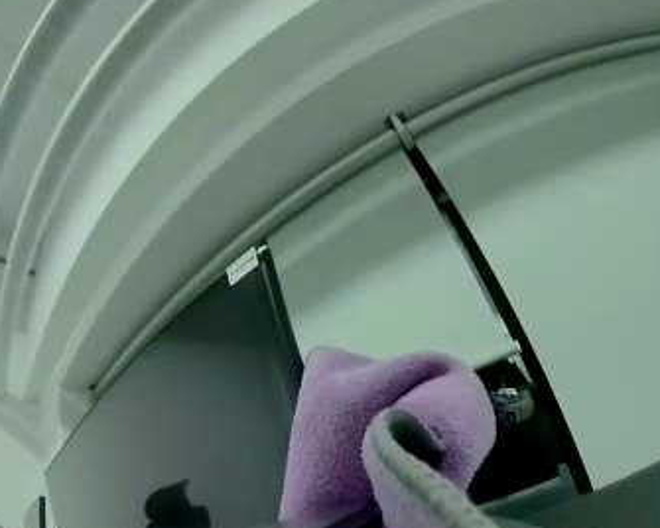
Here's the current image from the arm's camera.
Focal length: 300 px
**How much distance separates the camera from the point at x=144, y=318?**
about 45.0 inches

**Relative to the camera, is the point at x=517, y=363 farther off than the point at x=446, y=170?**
no

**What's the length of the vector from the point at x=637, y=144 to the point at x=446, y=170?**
about 17.5 inches

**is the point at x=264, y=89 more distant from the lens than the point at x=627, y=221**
yes

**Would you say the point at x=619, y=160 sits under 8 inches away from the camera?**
no

